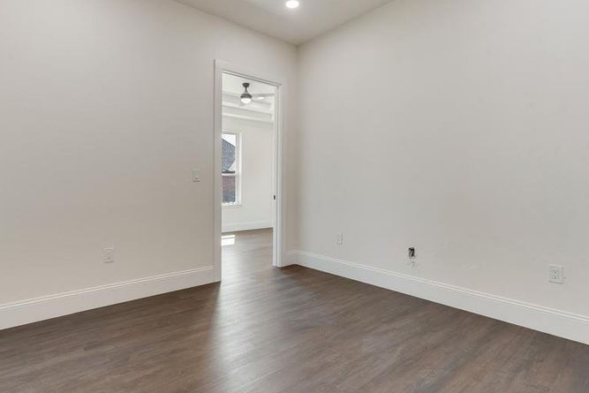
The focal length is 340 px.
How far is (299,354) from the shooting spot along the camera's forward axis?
2219 mm

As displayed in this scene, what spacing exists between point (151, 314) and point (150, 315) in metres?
0.02

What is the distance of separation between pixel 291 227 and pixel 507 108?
2.62 meters

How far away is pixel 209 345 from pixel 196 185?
1.68 meters

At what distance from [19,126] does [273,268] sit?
9.72 feet

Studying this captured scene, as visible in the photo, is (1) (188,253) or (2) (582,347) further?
(1) (188,253)

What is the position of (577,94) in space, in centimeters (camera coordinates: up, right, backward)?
(71, 191, -251)

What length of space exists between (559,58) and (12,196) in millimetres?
4062

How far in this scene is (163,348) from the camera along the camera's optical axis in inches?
86.9

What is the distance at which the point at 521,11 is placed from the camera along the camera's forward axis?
8.90 feet

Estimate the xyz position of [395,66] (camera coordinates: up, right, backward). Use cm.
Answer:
(131, 99, -350)

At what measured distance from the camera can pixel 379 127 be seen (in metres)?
3.65

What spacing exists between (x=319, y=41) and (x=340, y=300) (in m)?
3.01

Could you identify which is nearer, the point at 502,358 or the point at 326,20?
the point at 502,358

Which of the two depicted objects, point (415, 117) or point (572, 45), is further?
point (415, 117)

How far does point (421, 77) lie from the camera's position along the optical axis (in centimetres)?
330

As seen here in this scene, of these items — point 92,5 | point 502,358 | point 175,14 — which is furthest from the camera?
point 175,14

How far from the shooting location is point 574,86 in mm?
2515

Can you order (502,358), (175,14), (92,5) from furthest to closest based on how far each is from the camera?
(175,14)
(92,5)
(502,358)

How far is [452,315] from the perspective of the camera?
296 centimetres

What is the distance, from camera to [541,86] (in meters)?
2.64

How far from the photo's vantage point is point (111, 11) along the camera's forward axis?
2830 millimetres

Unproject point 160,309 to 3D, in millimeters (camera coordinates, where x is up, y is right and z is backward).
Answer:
(-947, -1141, -2850)
